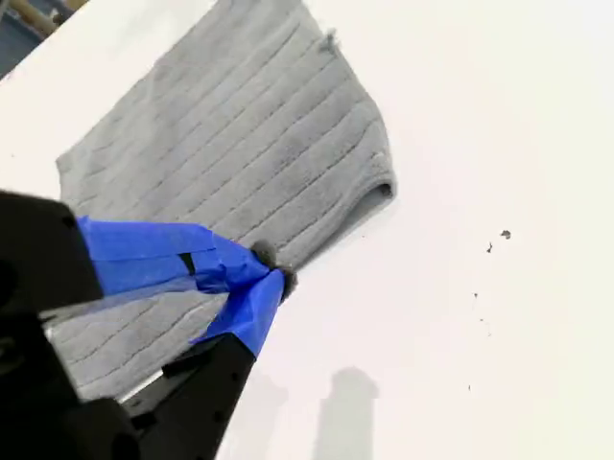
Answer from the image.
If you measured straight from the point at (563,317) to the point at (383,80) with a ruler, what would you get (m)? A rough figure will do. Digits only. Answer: 0.14
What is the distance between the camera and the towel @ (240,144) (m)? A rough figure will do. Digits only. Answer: 0.28
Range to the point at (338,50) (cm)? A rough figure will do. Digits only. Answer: 26
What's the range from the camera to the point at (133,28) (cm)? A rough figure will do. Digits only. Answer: 40
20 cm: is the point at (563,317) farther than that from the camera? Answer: No
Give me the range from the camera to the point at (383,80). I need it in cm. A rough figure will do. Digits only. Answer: 23
